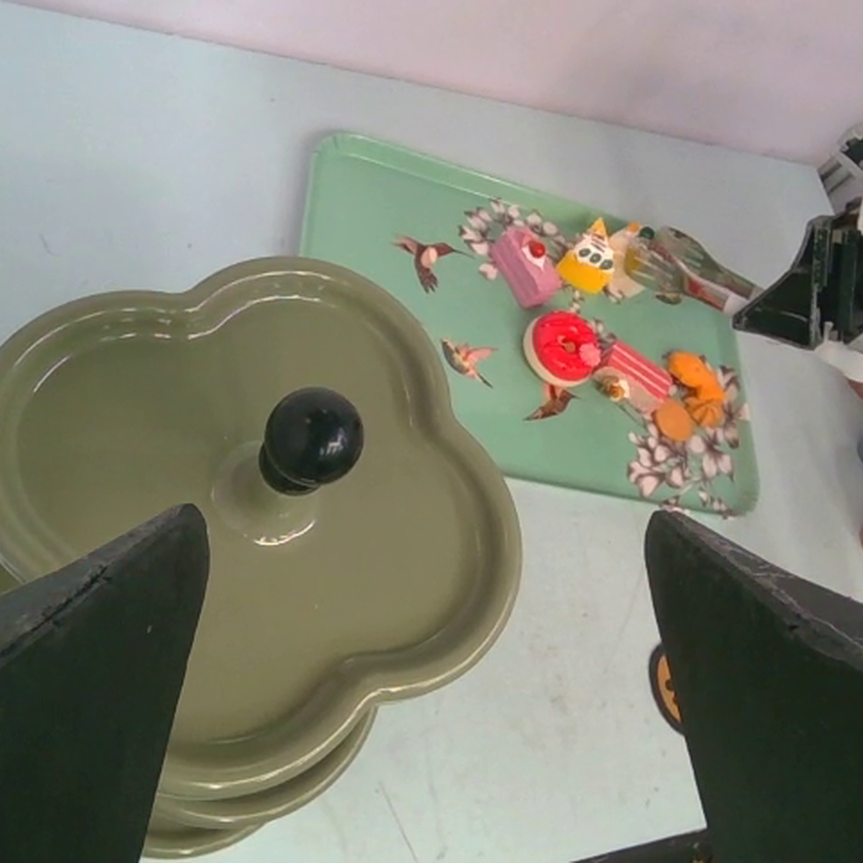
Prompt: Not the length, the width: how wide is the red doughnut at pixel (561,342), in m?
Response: 0.067m

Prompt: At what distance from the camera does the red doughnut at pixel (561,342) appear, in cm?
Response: 67.5cm

